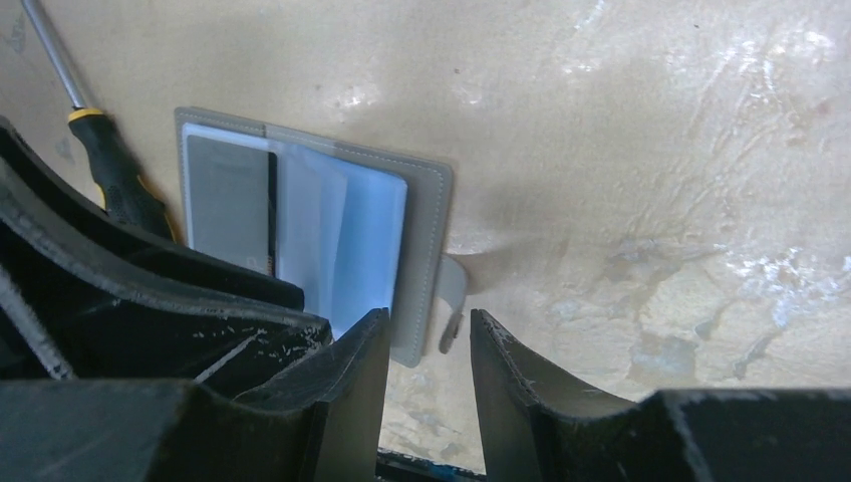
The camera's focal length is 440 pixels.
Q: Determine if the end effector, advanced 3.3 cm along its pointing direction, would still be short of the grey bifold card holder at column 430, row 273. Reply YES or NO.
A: YES.
